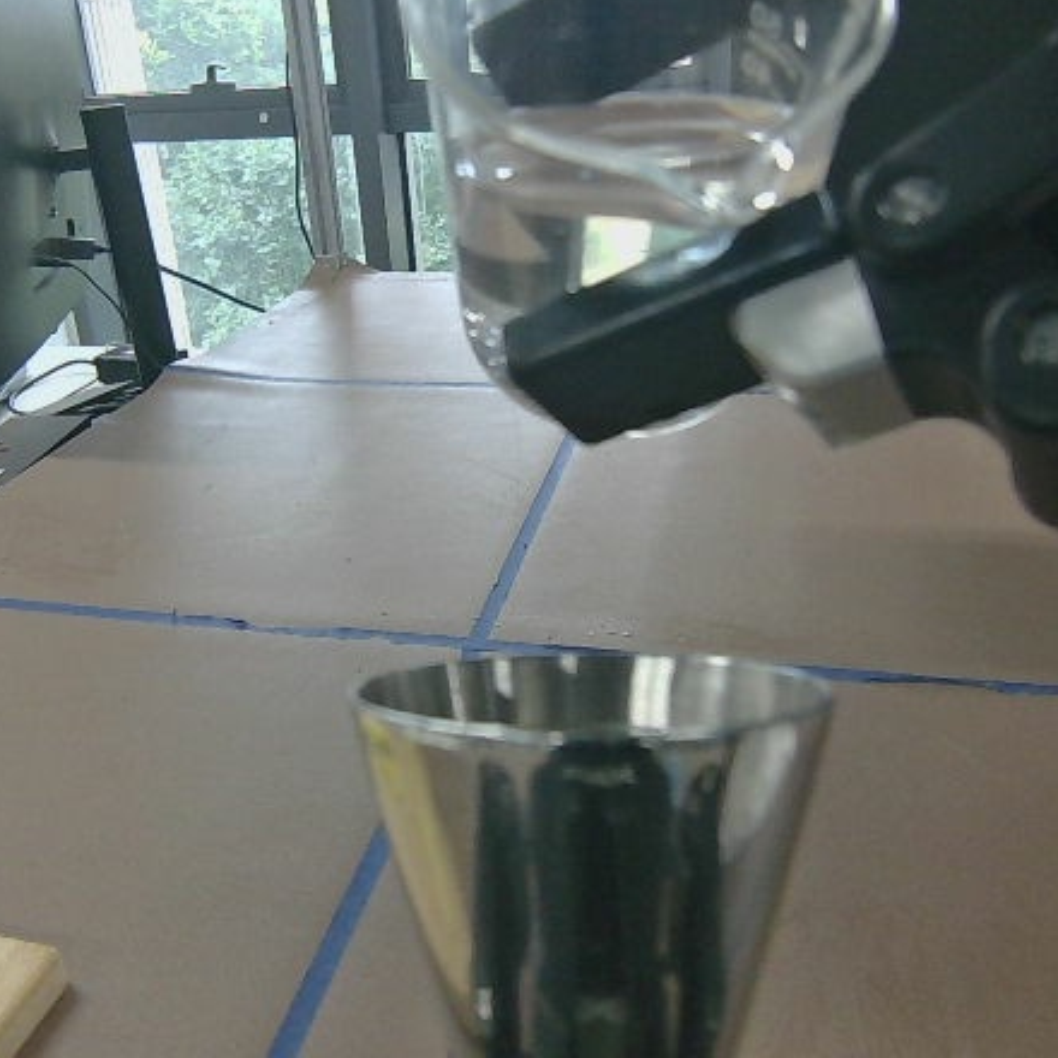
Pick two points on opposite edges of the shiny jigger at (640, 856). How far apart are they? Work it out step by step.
Real size ≈ 5.9 cm
Edge pixels: (395, 856), (787, 856)
Apparent size = 787 − 395 = 392 px
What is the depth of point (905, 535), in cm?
67.0
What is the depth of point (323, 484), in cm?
79.6
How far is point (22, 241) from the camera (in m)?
0.986
